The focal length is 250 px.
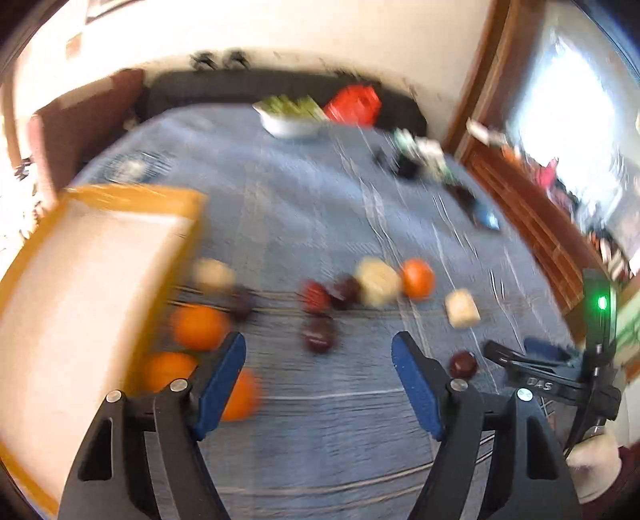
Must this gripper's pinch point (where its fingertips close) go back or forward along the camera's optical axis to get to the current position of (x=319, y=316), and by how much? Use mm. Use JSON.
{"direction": "forward", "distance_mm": 76}

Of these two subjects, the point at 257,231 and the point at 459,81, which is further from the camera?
the point at 459,81

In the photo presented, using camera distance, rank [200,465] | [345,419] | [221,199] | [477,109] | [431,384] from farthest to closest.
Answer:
[477,109] > [221,199] > [345,419] > [431,384] > [200,465]

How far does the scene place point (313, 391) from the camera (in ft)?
0.529

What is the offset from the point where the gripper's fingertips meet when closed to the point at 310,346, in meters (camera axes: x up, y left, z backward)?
(-0.023, 0.006, -0.047)

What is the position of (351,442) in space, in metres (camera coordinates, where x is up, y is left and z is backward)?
(-0.120, -0.023, -0.138)

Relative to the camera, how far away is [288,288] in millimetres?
220

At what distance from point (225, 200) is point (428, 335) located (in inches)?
10.86

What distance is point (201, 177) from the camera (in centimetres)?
30.6

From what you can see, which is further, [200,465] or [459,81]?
[459,81]

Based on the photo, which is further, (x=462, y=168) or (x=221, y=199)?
(x=462, y=168)

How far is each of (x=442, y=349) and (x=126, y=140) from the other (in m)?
0.670

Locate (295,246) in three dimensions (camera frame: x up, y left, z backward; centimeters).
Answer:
(2.4, 2.5, -25.7)

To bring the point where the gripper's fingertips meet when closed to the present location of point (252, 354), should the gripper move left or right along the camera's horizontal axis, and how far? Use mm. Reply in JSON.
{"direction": "left", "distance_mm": 49}

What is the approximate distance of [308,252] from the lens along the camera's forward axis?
0.254 m

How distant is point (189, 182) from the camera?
0.297 metres

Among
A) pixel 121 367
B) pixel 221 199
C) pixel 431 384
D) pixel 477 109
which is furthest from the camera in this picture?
pixel 477 109

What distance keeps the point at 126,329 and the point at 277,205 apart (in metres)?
0.219

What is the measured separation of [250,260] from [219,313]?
0.078 m

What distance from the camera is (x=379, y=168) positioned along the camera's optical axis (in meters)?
0.447

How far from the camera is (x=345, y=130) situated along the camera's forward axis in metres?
0.569

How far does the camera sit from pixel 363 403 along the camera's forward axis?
161 mm

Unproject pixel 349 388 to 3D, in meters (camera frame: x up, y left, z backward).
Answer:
(-0.089, -0.023, -0.167)

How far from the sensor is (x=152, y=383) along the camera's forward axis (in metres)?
0.115

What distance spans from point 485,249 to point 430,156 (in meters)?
0.224

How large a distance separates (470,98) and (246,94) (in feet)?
4.683

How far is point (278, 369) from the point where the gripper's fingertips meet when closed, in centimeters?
6.1
